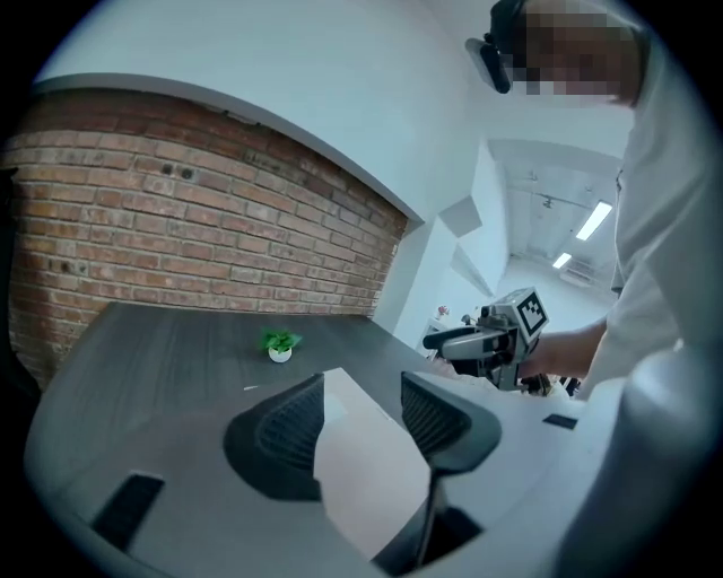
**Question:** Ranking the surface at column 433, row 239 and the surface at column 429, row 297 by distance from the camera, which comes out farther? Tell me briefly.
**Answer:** The surface at column 429, row 297 is more distant.

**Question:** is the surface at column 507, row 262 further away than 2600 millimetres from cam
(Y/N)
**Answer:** Y.

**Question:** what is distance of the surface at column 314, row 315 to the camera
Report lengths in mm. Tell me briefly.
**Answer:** It's about 804 millimetres away.

